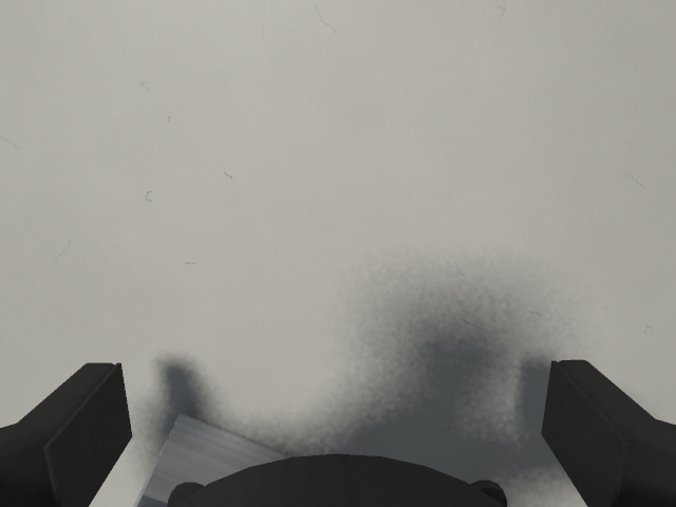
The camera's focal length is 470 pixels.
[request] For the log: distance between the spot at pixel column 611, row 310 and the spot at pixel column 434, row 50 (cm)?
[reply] Looks like 8.8 centimetres.
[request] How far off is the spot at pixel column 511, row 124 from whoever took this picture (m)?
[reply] 0.117 metres from the camera.
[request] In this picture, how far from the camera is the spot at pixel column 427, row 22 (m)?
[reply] 0.109 metres or so.
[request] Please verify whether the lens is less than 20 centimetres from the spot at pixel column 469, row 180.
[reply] Yes
